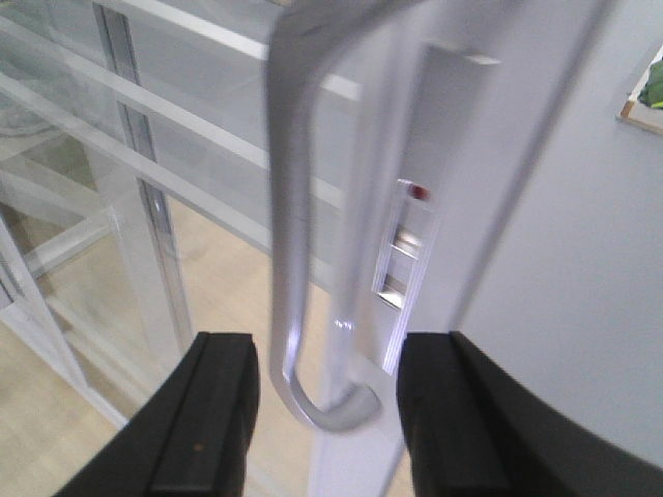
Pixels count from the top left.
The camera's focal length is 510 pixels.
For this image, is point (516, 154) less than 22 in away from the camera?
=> Yes
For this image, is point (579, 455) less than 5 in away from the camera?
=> Yes
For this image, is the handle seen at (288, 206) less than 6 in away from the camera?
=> No
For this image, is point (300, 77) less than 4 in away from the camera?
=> No
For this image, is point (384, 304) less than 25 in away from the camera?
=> Yes
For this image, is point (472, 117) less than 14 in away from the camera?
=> Yes
